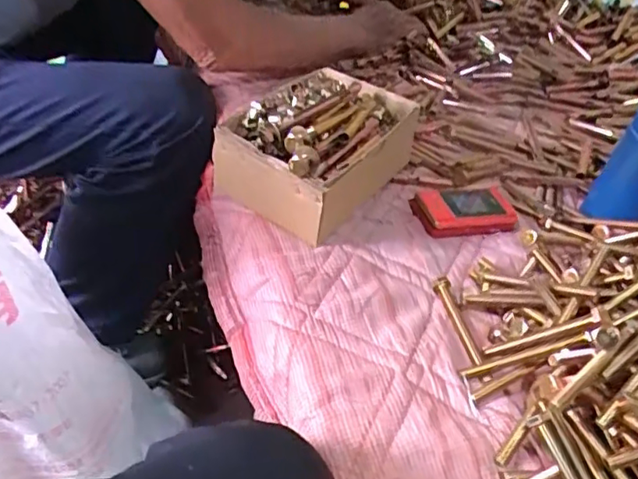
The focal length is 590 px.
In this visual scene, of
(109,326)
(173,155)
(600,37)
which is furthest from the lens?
(600,37)

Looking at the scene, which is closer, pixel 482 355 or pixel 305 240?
pixel 482 355

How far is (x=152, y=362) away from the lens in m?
0.911

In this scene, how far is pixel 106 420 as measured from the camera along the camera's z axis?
65.6 cm

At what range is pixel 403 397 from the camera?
1.413ft

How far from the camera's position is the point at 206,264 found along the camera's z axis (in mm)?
551

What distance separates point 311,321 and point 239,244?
121 mm

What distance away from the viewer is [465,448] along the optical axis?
0.404 m

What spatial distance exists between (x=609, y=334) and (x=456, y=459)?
13.6 cm

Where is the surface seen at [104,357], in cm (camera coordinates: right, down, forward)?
(-25.2, 13.9, 69.0)

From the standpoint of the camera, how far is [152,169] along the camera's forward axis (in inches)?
26.70

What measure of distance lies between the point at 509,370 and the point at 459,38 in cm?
65.8

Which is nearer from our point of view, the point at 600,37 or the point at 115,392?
the point at 115,392

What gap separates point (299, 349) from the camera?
447 millimetres

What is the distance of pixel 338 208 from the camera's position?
544 millimetres

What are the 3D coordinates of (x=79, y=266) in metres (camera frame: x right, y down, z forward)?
(-0.325, 0.037, 0.796)

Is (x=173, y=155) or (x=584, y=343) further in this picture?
(x=173, y=155)

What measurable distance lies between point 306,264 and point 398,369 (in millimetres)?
125

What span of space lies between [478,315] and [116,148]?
429 millimetres

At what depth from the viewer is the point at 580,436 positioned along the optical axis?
41.5 centimetres

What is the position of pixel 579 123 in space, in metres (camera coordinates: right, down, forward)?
(0.373, -0.165, 0.836)

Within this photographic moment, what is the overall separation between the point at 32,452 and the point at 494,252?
1.655 feet

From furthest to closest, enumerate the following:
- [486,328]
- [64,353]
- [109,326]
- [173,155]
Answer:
[109,326] > [173,155] > [64,353] > [486,328]
